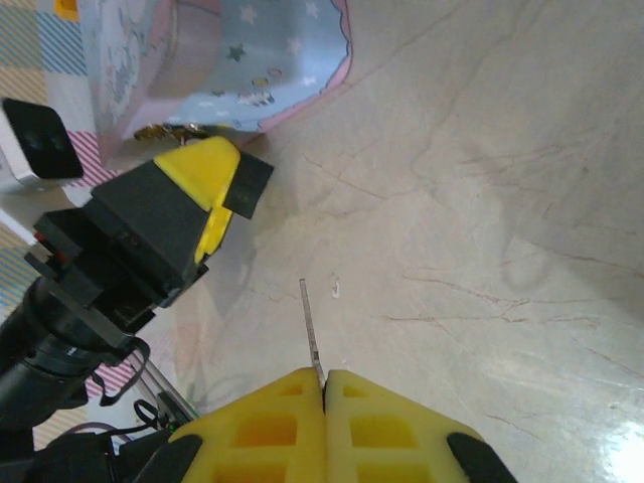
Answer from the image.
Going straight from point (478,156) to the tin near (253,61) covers 8.6 centimeters.
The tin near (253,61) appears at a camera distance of 14.4 centimeters.
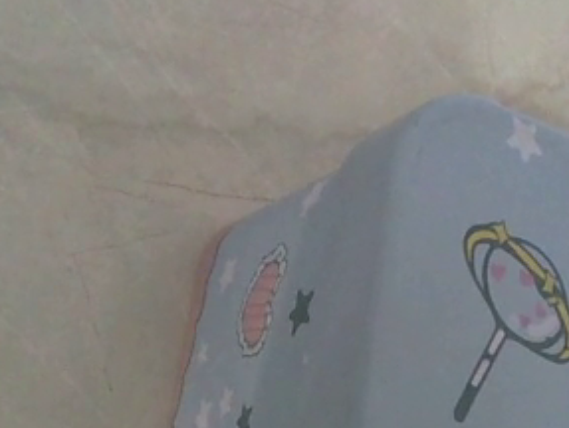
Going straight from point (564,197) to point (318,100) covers 8.2 centimeters.
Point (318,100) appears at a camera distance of 18.0 centimeters.
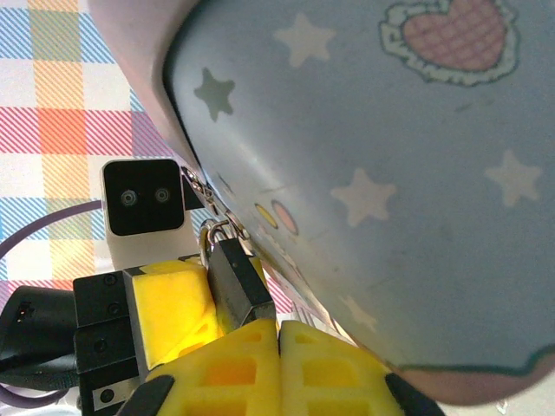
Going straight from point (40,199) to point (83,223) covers 9.3 centimeters.
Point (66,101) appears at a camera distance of 64.1 centimeters.
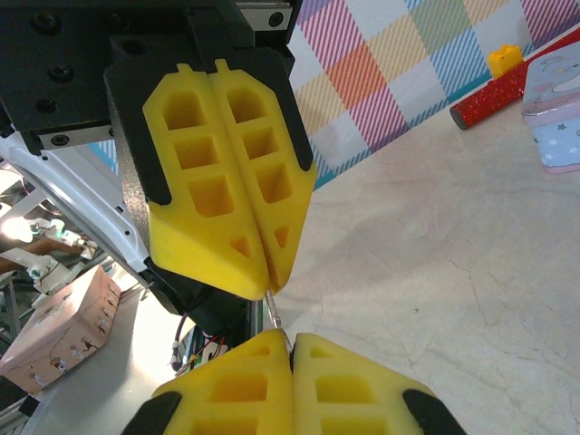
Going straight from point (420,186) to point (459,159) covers 6.1 centimeters.
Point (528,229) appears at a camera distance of 32.4 centimeters.
